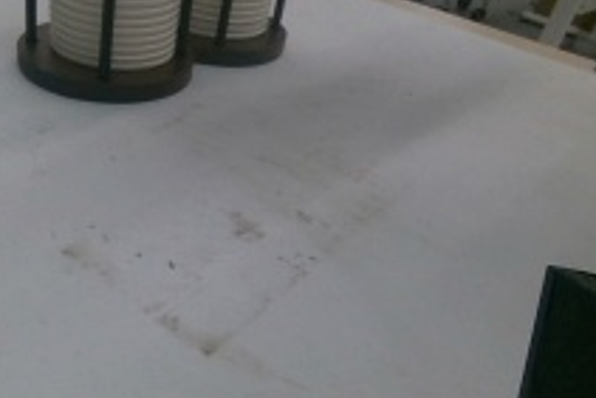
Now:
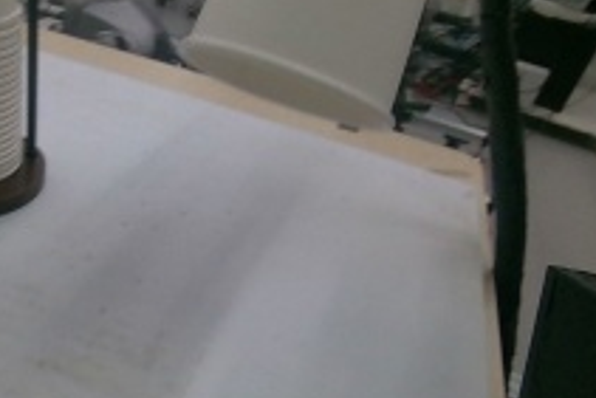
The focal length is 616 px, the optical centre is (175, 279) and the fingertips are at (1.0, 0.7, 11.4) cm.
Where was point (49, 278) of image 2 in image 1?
[277, 110]
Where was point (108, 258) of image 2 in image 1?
[333, 108]
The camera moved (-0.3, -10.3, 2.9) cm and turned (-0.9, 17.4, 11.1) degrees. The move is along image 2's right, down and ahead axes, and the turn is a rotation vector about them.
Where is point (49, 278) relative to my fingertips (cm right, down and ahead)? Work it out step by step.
Same point in image 1: (277, 110)
Lens distortion: small
Corrected for the turn = (277, 110) rotated by (0.9, -17.4, -11.1) degrees = (54, 100)
Parallax in y = 100 − 278 = -178 px
Pixels from centre = 100 − 279 = -179 px
Depth = (focal length × move down − pixels from centre × move ahead) ÷ parallax = (616 × (-10.3) − (-179) × 2.9) ÷ (-178) = (-6344.8 − (-519.1)) ÷ (-178) = -5825.7 ÷ (-178) = 32.7 cm
Right of the camera = (x − centre x) × depth ÷ focal length = (49 − 175) × 32.7 ÷ 616 = -6.7 cm
Down from the camera = (y − centre y) × depth ÷ focal length = (278 − 279) × 32.7 ÷ 616 = -0.1 cm
Offset = (right, down, depth) − fingertips = (-6.7, -0.1, 32.7) − (1.0, 0.7, 11.4) = (-7.7, -0.8, 21.3) cm
Would closing now pinch that exact spot? no
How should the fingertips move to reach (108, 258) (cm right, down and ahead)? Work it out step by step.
Same point in image 1: (333, 108)
Lens distortion: small
Corrected for the turn = (333, 108) rotated by (0.9, -17.4, -11.1) degrees = (108, 93)
Parallax in y = 93 − 258 = -165 px
Pixels from centre = 93 − 279 = -186 px
Depth = (focal length × move down − pixels from centre × move ahead) ÷ parallax = (616 × (-10.3) − (-186) × 2.9) ÷ (-165) = (-6344.8 − (-539.4)) ÷ (-165) = -5805.4 ÷ (-165) = 35.2 cm
Right of the camera = (x − centre x) × depth ÷ focal length = (108 − 175) × 35.2 ÷ 616 = -3.8 cm
Down from the camera = (y − centre y) × depth ÷ focal length = (258 − 279) × 35.2 ÷ 616 = -1.2 cm
Offset = (right, down, depth) − fingertips = (-3.8, -1.2, 35.2) − (1.0, 0.7, 11.4) = (-4.8, -1.9, 23.8) cm
Would closing now pinch that exact spot? no
